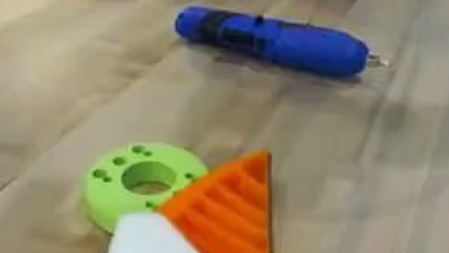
| the screwdriver @ column 322, row 51 width, estimated | 4 cm |
| the screwdriver @ column 322, row 51 estimated length | 23 cm |
| the green disc @ column 134, row 178 depth estimate | 42 cm |
